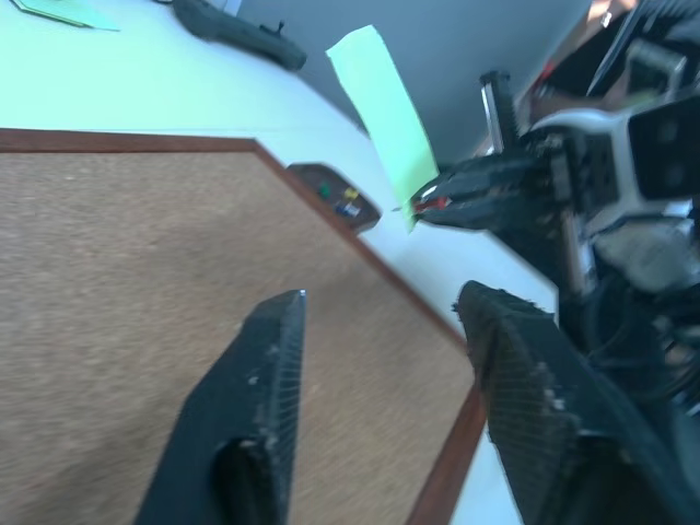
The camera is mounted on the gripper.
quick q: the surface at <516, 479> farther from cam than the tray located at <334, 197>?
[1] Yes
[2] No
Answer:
[2] No
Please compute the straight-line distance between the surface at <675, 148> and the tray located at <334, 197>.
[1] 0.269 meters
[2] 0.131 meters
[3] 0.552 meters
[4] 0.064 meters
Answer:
[1] 0.269 meters
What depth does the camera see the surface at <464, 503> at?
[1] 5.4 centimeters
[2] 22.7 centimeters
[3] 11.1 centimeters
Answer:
[2] 22.7 centimeters
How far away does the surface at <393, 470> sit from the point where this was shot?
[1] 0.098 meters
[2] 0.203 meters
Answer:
[2] 0.203 meters
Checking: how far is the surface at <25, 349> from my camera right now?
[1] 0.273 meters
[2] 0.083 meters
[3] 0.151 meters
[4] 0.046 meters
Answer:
[3] 0.151 meters
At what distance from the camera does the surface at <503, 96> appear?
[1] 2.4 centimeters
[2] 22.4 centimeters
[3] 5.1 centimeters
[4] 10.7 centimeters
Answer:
[2] 22.4 centimeters
